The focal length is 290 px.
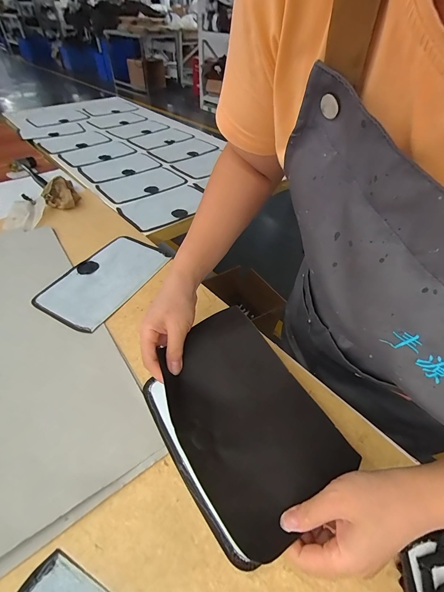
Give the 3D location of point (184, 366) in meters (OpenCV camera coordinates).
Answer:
(-0.043, 0.083, 0.335)

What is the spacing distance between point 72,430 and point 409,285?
14.79 inches

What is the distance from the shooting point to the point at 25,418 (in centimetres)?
34.9

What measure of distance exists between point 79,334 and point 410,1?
0.48 metres

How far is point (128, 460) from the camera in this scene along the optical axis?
318 mm

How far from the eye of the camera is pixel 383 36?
0.508 ft

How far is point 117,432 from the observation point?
339mm

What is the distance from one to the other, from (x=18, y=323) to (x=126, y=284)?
18.8 cm

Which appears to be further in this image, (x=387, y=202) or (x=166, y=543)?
(x=166, y=543)

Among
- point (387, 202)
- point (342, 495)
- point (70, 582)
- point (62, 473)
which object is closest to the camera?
point (387, 202)

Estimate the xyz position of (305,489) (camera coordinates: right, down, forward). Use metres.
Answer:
(0.076, 0.178, 0.261)

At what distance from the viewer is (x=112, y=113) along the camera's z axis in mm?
1216

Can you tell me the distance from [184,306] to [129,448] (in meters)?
0.17

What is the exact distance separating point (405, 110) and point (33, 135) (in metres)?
1.24

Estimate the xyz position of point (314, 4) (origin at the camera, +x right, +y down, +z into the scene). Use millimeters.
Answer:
(55, -175, 172)

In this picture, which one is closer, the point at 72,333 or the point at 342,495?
the point at 342,495

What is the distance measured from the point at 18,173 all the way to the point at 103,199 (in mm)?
294

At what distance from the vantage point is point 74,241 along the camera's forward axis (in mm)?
615

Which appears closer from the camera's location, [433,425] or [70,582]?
[70,582]

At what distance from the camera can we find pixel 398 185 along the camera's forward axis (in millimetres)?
156

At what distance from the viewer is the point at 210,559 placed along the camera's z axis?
0.26 meters

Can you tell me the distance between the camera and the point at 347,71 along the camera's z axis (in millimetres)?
172

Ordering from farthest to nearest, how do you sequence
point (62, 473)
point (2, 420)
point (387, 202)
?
point (2, 420) > point (62, 473) > point (387, 202)
